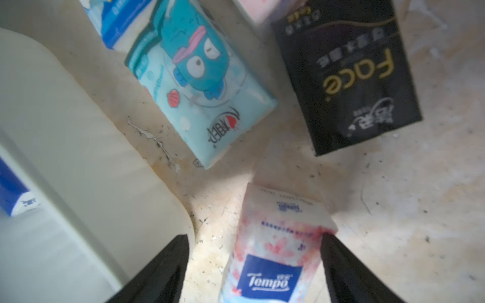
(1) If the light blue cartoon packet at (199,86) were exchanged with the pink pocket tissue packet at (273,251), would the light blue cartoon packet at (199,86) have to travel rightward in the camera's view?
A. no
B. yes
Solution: B
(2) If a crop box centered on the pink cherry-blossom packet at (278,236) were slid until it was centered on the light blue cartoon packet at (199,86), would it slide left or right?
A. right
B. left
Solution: B
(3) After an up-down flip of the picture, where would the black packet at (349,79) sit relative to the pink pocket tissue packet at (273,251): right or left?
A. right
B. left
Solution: A
